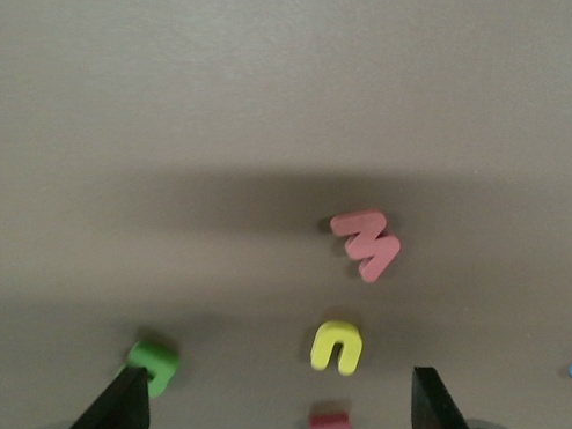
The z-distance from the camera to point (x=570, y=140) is 21 centimetres.
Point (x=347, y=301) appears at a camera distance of 23 centimetres.
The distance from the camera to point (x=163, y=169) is 21 centimetres.
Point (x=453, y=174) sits 21 centimetres from the camera.
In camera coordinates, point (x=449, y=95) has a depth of 20 centimetres.
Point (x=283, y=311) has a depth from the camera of 23 centimetres.
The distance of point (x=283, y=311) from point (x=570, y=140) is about 16 centimetres.
